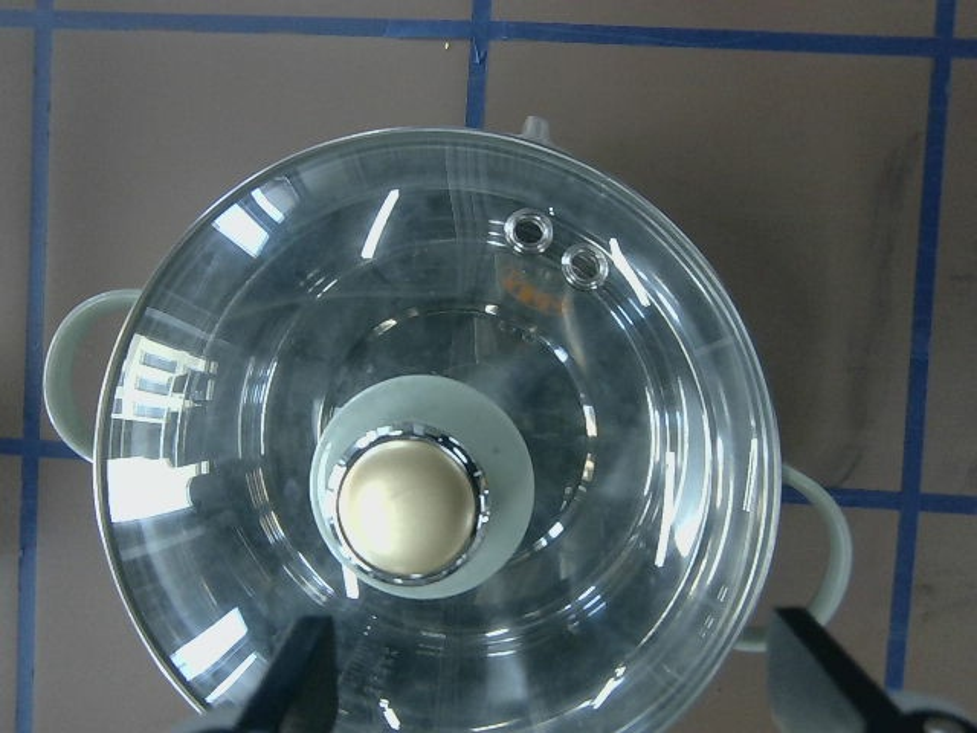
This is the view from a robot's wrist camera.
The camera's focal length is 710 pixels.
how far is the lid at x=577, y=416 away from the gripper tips 7.1 inches.
